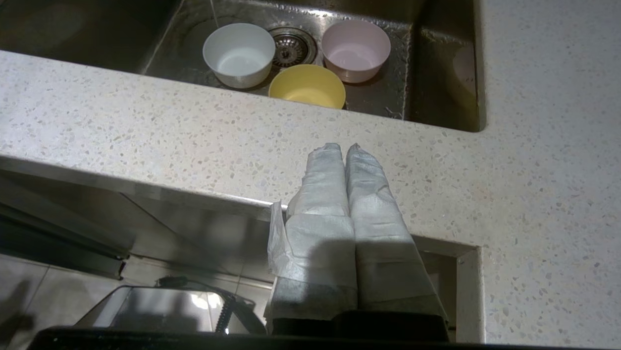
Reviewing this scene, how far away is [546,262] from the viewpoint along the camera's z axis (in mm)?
220

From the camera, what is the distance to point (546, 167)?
253 mm

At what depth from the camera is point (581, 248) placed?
0.224 meters

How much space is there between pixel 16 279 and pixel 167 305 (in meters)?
0.601

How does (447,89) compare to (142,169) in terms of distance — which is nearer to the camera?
(142,169)

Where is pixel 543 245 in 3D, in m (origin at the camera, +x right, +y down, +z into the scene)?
(0.166, 0.050, 0.225)

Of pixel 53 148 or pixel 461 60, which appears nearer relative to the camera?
pixel 53 148

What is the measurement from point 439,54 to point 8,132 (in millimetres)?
479

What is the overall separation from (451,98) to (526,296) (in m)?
0.221

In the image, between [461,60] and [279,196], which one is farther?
[461,60]

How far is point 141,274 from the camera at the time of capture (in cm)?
95.6

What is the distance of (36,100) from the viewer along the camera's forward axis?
270mm

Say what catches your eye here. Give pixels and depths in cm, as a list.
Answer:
- drain (291, 46): 60.0 cm
- sink (439, 80): 41.7 cm

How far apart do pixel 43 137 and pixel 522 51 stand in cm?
43.7

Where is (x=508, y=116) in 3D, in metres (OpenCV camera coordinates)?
(0.172, -0.051, 0.275)

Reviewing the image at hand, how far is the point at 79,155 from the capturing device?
250mm

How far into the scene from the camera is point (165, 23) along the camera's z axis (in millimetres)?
611

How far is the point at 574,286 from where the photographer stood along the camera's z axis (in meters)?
0.213
